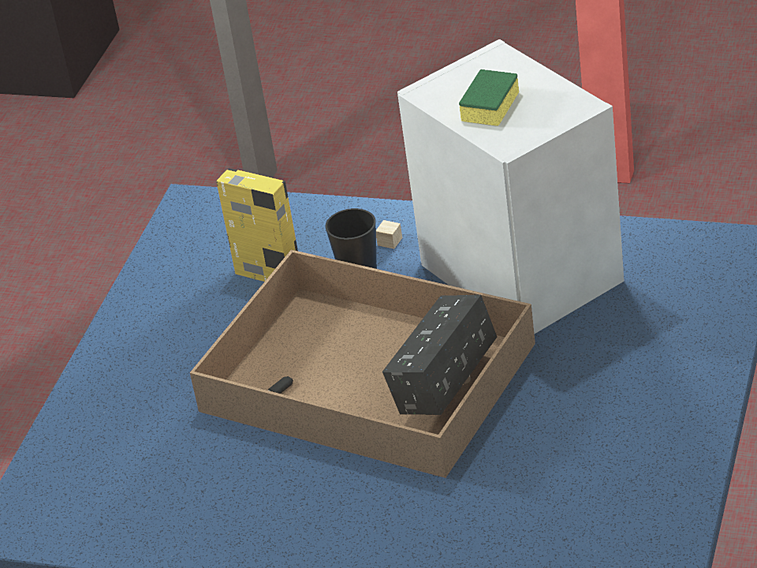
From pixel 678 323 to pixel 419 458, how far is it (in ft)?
1.527

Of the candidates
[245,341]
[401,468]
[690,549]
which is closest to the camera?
[690,549]

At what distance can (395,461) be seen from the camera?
302.8cm

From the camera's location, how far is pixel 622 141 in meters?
4.897

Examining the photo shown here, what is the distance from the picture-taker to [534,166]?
3.048 meters

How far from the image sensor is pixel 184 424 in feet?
10.343

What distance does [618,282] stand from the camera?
3278mm

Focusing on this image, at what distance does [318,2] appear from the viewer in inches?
226.59

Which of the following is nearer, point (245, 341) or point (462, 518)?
point (462, 518)

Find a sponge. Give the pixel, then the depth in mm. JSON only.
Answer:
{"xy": [489, 97], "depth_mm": 3085}

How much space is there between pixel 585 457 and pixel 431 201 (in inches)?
19.01

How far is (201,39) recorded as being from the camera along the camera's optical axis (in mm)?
5681

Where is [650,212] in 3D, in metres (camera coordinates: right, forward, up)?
(0.605, 4.876, 0.159)

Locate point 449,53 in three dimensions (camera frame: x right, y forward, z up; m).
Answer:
(0.177, 5.487, 0.579)

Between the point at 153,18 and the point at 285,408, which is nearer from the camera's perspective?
the point at 285,408

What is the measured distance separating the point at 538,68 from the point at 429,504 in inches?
26.51

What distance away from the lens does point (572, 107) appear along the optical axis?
3.099m

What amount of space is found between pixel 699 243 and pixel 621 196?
5.281 feet
